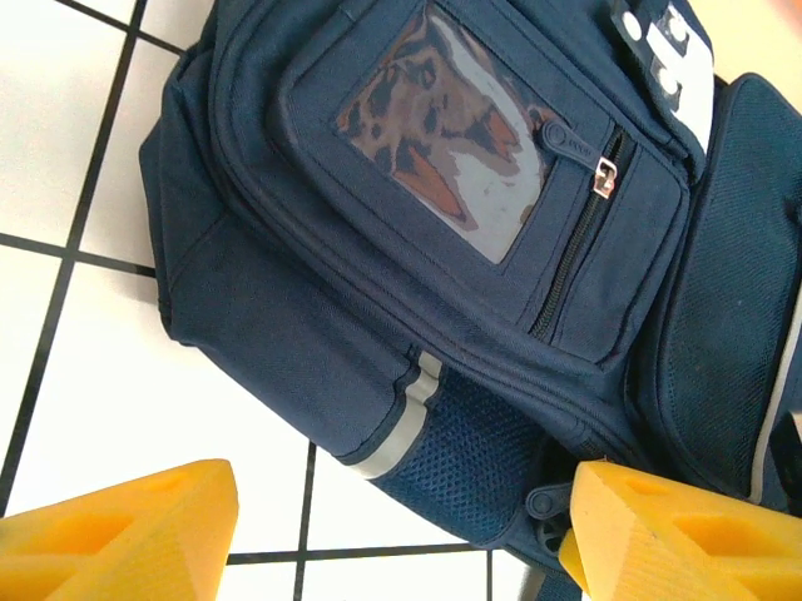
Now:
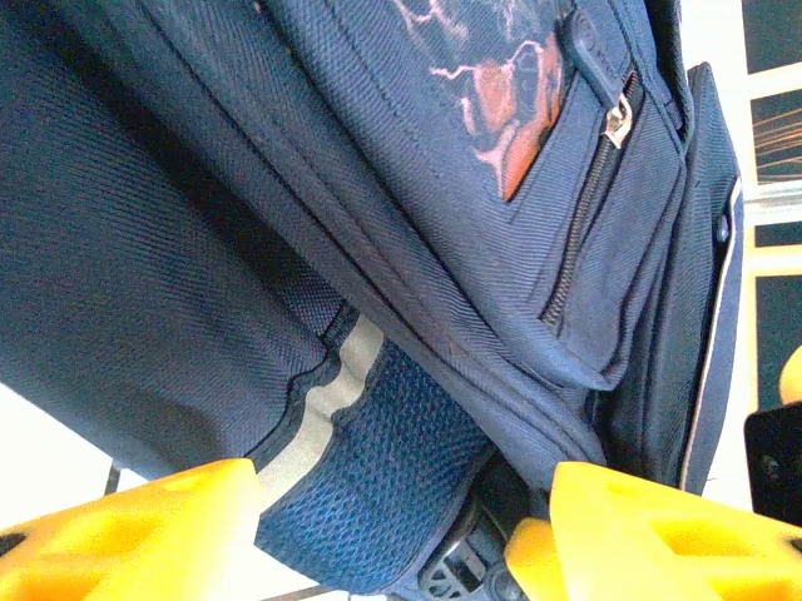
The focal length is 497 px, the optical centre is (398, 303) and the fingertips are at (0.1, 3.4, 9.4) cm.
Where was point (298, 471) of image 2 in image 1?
[410, 437]
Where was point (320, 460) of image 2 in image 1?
[422, 428]
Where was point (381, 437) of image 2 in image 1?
[460, 415]
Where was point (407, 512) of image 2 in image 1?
[496, 467]
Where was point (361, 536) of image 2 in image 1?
[468, 485]
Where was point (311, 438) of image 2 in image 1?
[414, 415]
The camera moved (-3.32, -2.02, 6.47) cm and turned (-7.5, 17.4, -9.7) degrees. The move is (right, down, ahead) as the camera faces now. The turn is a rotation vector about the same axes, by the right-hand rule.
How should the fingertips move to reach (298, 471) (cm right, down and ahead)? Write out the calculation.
Match in image 1: (410, 437)
Lens distortion: small
With the camera's turn undone = (410, 437) rotated by (7.5, -17.4, 9.7) degrees = (239, 361)
Shift in y = 361 − 471 = -110 px
Pixels from centre = 361 − 303 = 58 px
Depth = (focal length × move down − pixels from centre × move ahead) / shift = (497 × (-2.02) − 58 × 6.47) / (-110) = (-1003.94 − 375.26) / (-110) = -1379.2 / (-110) = 12.5 cm
Right of the camera = (x − centre x) × depth / focal length = (298 − 398) × 12.5 / 497 = -2.5 cm
Down from the camera = (y − centre y) × depth / focal length = (471 − 303) × 12.5 / 497 = 4.2 cm
Offset = (right, down, depth) − fingertips = (-2.5, 4.2, 12.5) − (0.1, 3.4, 9.4) = (-2.6, 0.8, 3.1) cm
If I closed now, would that point be between the fingertips? no
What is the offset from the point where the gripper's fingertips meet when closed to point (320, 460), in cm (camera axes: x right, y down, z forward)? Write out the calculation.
Match in image 1: (422, 428)
Lens distortion: small
With the camera's turn undone = (422, 428) rotated by (7.5, -17.4, 9.7) degrees = (253, 353)
Shift in y = 353 − 460 = -107 px
Pixels from centre = 353 − 303 = 50 px
Depth = (focal length × move down − pixels from centre × move ahead) / shift = (497 × (-2.02) − 50 × 6.47) / (-107) = (-1003.94 − 323.5) / (-107) = -1327.44 / (-107) = 12.4 cm
Right of the camera = (x − centre x) × depth / focal length = (320 − 398) × 12.4 / 497 = -1.9 cm
Down from the camera = (y − centre y) × depth / focal length = (460 − 303) × 12.4 / 497 = 3.9 cm
Offset = (right, down, depth) − fingertips = (-1.9, 3.9, 12.4) − (0.1, 3.4, 9.4) = (-2.0, 0.5, 3.0) cm
If I closed now, would that point be between the fingertips? no
